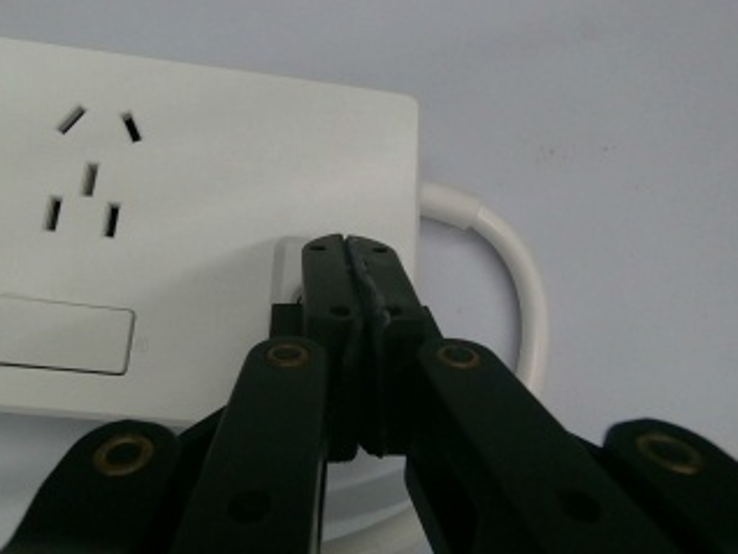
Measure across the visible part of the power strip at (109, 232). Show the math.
Physical size ≈ 8.4 cm
Edges: (95, 415), (123, 57)
Apparent size = √((123 − 95)² + (415 − 57)²) = 359 px
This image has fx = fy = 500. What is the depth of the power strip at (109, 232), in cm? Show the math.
Distance from the camera = focal length × physical size ÷ apparent size = 500 × 8.4 ÷ 359 = 11.7 cm
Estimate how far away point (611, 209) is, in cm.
15.5
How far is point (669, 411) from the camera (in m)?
0.142
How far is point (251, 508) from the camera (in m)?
0.052
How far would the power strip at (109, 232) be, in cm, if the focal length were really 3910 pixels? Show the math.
Distance from the camera = focal length × physical size ÷ apparent size = 3910 × 8.4 ÷ 359 = 91.5 cm
